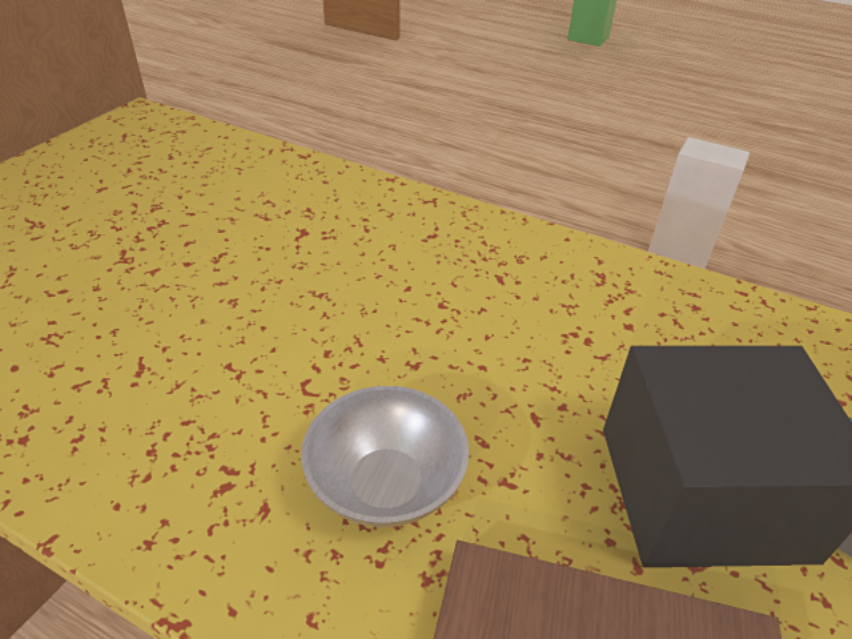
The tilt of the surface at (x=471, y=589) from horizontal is 0 degrees.
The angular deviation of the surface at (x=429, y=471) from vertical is 53 degrees.
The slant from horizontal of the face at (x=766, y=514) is 90 degrees.
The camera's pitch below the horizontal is 42 degrees.
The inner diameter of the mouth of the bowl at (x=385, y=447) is 10.9 centimetres.
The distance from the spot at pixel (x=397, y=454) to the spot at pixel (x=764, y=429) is 25.1 centimetres.
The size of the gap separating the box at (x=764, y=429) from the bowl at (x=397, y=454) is 11.3 centimetres.
